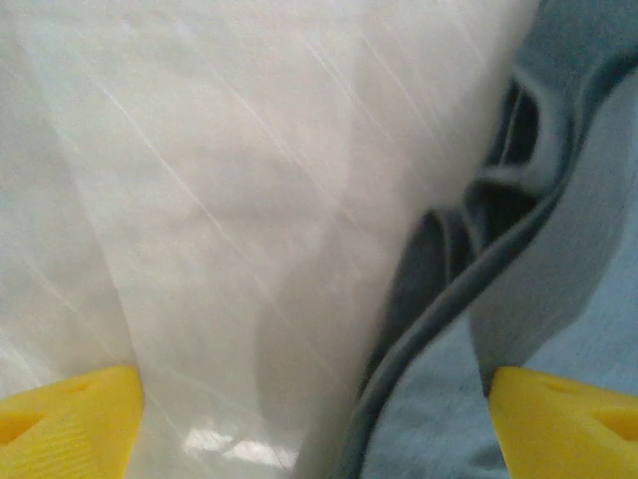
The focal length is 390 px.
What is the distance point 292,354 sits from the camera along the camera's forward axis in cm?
9.9

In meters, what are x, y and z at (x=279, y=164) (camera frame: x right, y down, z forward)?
(-0.008, -0.018, 0.094)

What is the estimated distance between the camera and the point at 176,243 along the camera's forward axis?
9.2cm

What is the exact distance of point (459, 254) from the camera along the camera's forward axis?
101 mm

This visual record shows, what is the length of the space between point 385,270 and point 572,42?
0.073m

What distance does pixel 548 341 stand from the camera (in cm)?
9.6

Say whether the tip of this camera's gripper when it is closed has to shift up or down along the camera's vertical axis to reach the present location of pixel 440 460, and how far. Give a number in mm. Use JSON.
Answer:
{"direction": "down", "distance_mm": 24}

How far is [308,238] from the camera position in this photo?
0.097 m

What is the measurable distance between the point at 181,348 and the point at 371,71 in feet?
0.269

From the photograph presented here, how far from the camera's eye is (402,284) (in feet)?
0.333

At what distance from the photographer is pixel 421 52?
0.316ft

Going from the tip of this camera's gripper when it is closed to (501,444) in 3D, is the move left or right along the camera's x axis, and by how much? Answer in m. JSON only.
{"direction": "right", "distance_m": 0.043}

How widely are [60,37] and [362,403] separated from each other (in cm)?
11.0

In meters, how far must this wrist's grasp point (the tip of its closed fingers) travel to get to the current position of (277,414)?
0.016

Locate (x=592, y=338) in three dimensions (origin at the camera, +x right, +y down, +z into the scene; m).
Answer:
(0.072, 0.025, 0.099)

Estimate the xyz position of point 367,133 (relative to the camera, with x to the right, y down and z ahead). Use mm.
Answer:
(13, -27, 96)

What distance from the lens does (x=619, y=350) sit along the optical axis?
0.335 ft

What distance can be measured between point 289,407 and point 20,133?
9.0 cm

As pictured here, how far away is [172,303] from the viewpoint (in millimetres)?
94

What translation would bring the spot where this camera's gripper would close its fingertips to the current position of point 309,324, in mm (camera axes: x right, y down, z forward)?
(-2, -14, 6)

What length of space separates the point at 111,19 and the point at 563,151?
10.8cm

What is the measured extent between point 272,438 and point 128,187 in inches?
2.83
